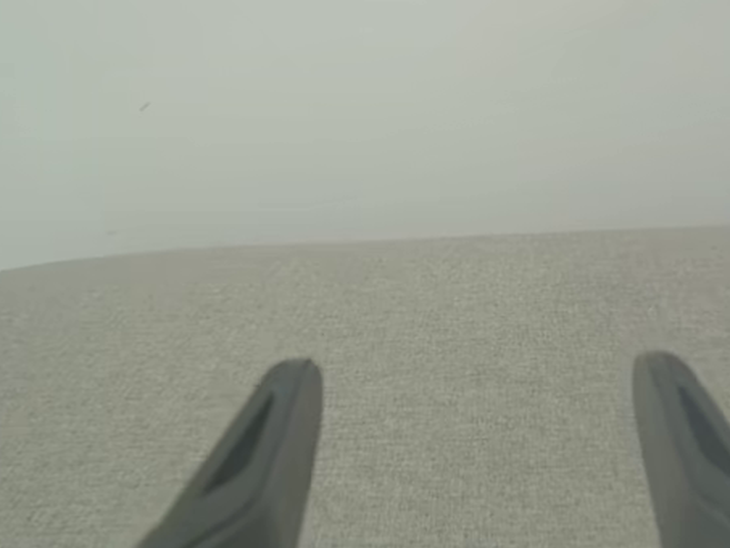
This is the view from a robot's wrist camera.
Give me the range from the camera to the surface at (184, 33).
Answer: That's 66.6 cm.
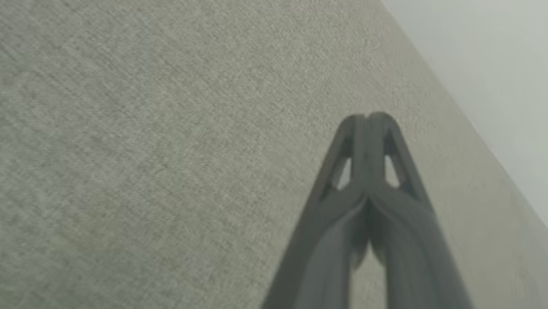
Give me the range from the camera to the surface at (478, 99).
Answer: That's 68.6 cm.
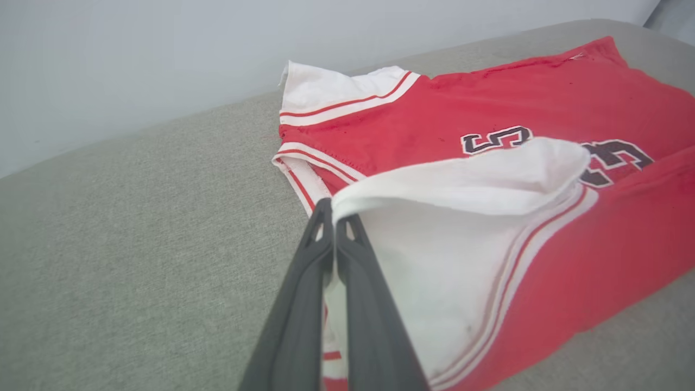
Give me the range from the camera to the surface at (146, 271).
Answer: That's 18.2 cm.
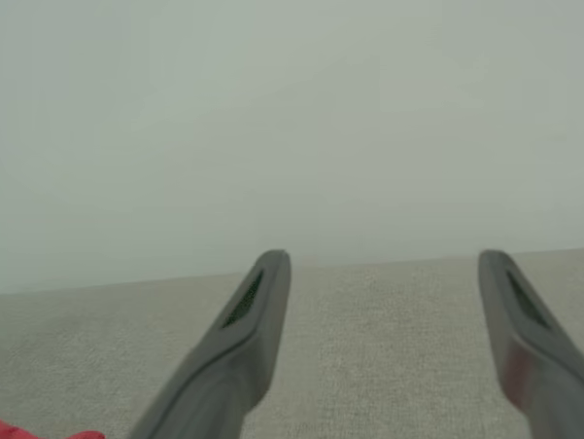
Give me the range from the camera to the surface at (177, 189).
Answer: That's 72.2 cm.
